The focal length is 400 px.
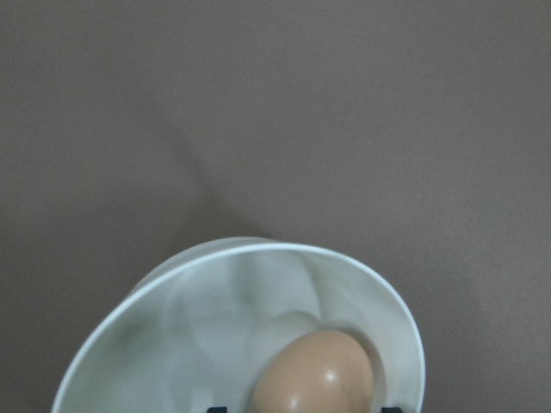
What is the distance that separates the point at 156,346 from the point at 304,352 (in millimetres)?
60

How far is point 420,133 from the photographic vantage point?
175 mm

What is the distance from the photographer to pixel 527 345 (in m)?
0.197

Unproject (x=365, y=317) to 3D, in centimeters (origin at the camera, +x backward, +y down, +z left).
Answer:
(-16.8, 4.5, -3.8)

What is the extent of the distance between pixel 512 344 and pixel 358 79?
0.487 feet

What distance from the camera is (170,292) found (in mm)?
163

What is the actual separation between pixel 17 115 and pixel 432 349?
0.205 m

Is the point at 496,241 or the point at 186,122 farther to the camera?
the point at 496,241

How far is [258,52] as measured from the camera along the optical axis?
162 millimetres

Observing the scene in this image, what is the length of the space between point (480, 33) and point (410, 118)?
0.048 meters

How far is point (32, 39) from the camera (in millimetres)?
150

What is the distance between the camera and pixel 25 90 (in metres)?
0.152

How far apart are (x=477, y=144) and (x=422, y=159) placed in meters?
0.027

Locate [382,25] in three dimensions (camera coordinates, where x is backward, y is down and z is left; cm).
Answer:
(-16.7, -7.7, -4.5)

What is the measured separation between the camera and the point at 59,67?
152 mm

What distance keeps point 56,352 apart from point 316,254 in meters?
0.115

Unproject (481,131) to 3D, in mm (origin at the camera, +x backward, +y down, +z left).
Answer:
(-179, -35, -92)

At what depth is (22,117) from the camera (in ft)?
0.501

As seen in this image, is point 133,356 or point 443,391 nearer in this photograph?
point 133,356

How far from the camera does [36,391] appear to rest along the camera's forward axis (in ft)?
0.545

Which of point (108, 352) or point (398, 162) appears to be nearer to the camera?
point (108, 352)
